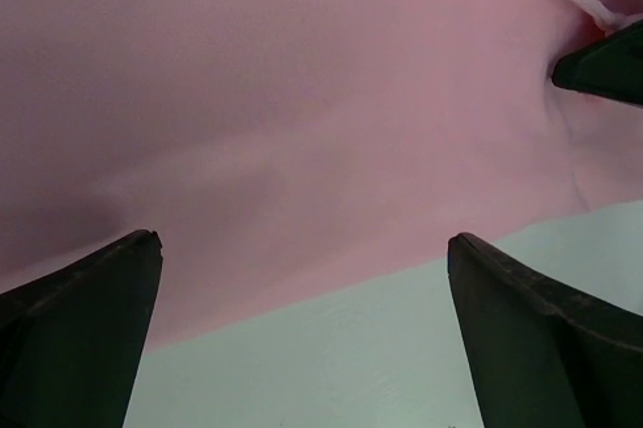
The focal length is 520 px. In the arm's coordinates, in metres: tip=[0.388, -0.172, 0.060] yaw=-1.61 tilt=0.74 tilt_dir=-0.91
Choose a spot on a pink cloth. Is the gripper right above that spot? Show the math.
Pink cloth: pixel (249, 58)
Spot straight below the gripper: (236, 183)
Gap right in the picture ≈ 0.007 m
Gap up in the picture ≈ 0.044 m
Picture right, in the arm's axes = (cos(yaw), sin(yaw)) = (cos(-1.61), sin(-1.61)) = (-0.039, -0.999)
Picture up, in the arm's axes = (-sin(yaw), cos(yaw)) = (0.999, -0.039)
Move = gap right × picture right + gap up × picture up = 0.007 × (-0.039, -0.999) + 0.044 × (0.999, -0.039) = (0.044, -0.009) m
Goal = tip + move = (0.388, -0.172) + (0.044, -0.009) = (0.432, -0.181) m
Distance to move = √(0.044² + (-0.009)²) = 0.045 m
Lined up (within 0.02 m)? 0.045 ≥ 0.02, so no
